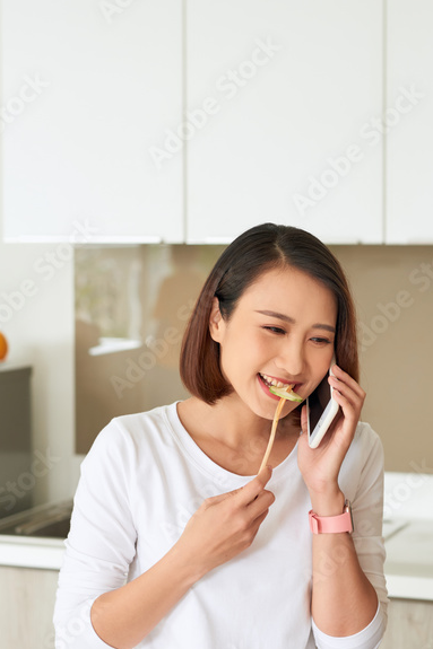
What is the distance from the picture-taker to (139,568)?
4.79ft

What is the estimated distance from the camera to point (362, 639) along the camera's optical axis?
1401mm

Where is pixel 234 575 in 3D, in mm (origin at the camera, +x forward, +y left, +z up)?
(1416, -23, -321)

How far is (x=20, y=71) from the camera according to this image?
110 inches

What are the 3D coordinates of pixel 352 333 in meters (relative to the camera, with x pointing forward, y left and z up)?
(1.48, -0.18, -0.01)

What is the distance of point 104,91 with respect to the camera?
2.74 m

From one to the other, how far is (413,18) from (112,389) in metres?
1.33

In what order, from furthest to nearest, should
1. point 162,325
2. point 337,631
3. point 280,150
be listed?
point 162,325 → point 280,150 → point 337,631

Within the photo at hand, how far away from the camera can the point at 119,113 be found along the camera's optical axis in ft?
8.95

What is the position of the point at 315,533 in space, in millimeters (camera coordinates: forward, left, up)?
(1407, -127, -267)

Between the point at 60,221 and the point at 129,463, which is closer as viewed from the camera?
the point at 129,463

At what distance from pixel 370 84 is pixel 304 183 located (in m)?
0.27

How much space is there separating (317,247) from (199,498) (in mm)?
364

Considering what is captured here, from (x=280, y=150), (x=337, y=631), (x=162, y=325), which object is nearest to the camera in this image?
(x=337, y=631)

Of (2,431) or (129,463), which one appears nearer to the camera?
(129,463)

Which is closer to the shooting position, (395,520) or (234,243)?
(234,243)

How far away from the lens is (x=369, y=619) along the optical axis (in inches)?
55.7

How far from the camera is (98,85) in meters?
2.74

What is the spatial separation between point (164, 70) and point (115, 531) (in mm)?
1538

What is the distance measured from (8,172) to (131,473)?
61.5 inches

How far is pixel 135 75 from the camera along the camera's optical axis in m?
2.72

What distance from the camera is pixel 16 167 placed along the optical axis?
282 centimetres

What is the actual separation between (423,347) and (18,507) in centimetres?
120
